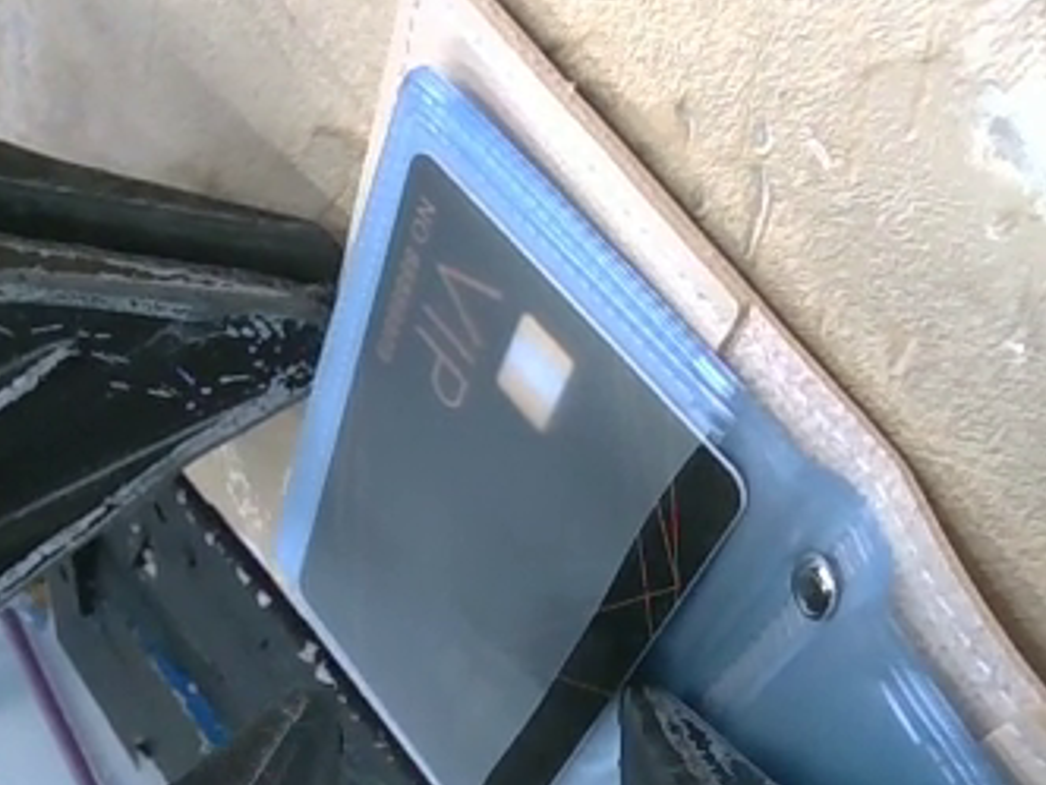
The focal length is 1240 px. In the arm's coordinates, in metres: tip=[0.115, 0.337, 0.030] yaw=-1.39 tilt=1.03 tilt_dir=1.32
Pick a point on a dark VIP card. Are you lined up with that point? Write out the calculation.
Dark VIP card: at (527, 512)
Spot straight below the gripper: (544, 685)
Gap right in the image ≈ -0.002 m
Gap up in the image ≈ 0.023 m
Image right, in the arm's axes = (cos(yaw), sin(yaw)) = (cos(-1.39), sin(-1.39)) = (0.180, -0.984)
Image up, in the arm's axes = (-sin(yaw), cos(yaw)) = (0.984, 0.180)
Move = gap right * image right + gap up * image up = -0.002 * (0.180, -0.984) + 0.023 * (0.984, 0.180) = (0.022, 0.006) m
New position = tip + move = (0.115, 0.337) + (0.022, 0.006) = (0.137, 0.343) m
Distance to move = sqrt(0.022^2 + 0.006^2) = 0.023 m
Lined up (within 0.02 m)? 0.023 >= 0.02, so no
